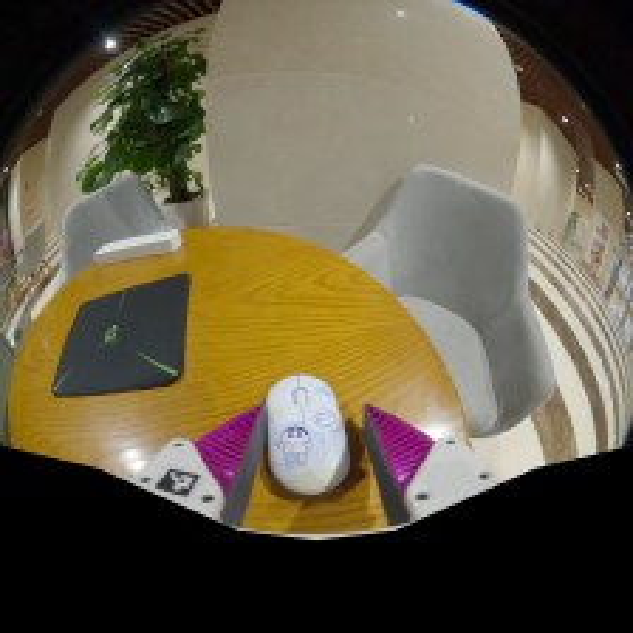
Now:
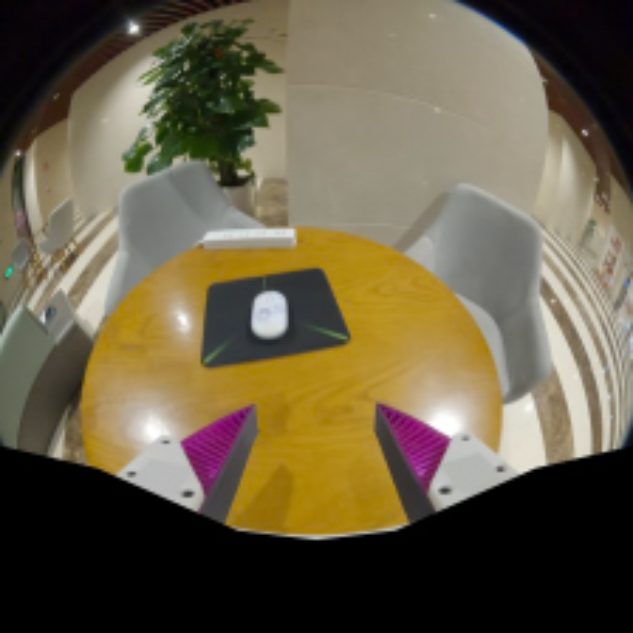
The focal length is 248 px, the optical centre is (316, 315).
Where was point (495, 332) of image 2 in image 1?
[475, 342]
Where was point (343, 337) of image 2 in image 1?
[173, 372]
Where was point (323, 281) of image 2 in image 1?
[185, 290]
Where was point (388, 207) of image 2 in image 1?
[331, 203]
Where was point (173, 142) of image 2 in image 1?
[116, 159]
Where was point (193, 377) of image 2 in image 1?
[47, 405]
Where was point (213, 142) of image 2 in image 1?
[155, 155]
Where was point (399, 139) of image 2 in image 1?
[337, 121]
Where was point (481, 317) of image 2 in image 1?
[455, 326]
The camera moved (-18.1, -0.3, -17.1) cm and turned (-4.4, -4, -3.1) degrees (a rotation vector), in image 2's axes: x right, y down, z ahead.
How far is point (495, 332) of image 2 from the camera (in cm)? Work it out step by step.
In image 1: (475, 342)
Lens distortion: too large to triangulate
Depth by eye: about 83.3 cm
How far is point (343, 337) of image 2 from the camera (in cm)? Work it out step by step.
In image 1: (173, 372)
Lens distortion: too large to triangulate
Depth by eye: about 40.8 cm
